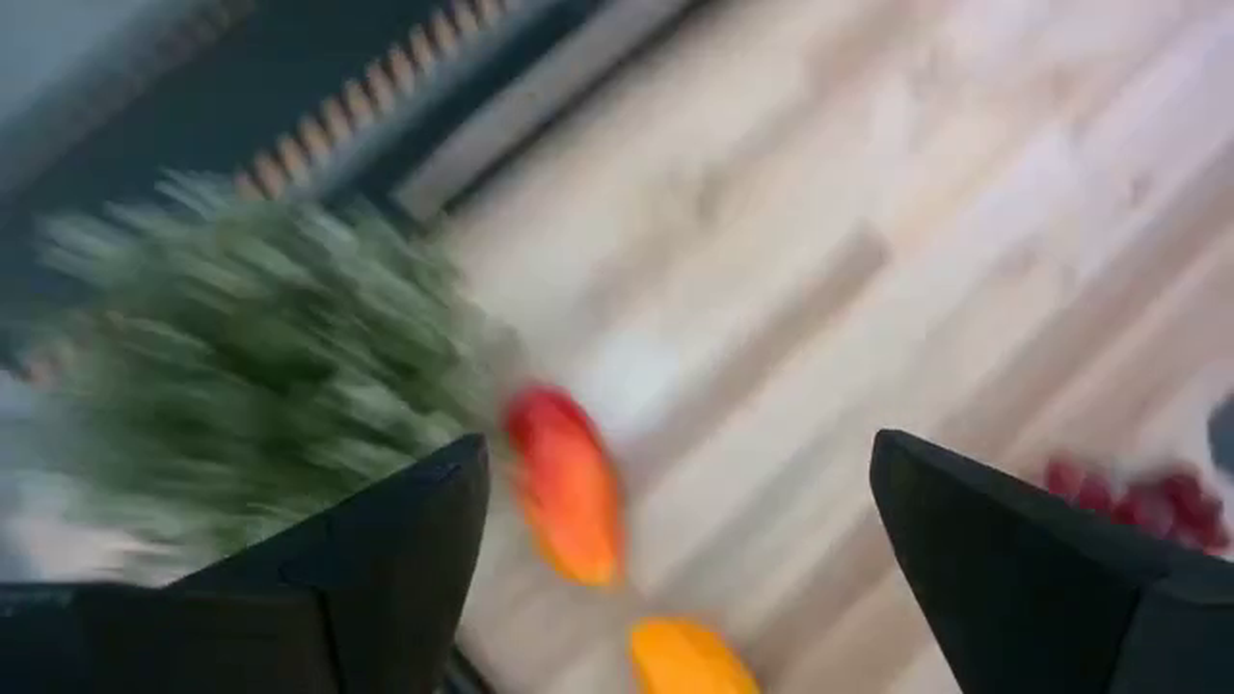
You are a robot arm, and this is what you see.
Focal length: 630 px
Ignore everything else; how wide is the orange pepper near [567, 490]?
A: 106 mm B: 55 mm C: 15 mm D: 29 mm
B
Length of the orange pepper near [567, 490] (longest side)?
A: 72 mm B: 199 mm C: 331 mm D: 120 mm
D
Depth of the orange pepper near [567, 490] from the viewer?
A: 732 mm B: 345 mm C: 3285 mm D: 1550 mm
B
